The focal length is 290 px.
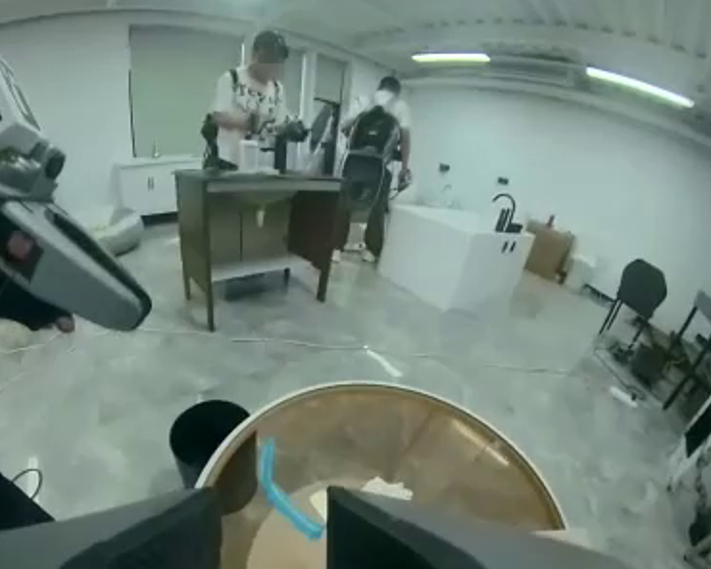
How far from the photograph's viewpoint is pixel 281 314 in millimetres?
1571

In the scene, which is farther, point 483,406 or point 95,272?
point 483,406

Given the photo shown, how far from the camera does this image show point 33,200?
0.11 metres

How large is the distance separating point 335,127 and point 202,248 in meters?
4.45

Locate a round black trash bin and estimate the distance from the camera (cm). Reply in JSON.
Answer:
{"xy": [204, 435], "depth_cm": 65.6}

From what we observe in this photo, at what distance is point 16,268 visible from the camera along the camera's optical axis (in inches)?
3.13

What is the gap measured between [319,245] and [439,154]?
14.117ft

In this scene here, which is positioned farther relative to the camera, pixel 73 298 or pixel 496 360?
pixel 496 360

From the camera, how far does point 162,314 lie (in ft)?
4.39

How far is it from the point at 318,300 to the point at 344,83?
4.33 meters

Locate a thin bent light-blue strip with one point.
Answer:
(269, 481)

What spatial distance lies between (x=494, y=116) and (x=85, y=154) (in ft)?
18.18

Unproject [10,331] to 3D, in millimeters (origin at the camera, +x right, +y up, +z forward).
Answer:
(-1877, -146, 881)

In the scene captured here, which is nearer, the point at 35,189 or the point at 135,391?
the point at 35,189

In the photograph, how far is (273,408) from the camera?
0.45 m

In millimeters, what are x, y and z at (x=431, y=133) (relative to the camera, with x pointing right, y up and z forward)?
(1394, 2640, 5155)

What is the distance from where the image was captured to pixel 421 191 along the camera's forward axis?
18.004ft

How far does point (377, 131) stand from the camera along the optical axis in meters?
2.13

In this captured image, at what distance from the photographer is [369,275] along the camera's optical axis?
2.35m
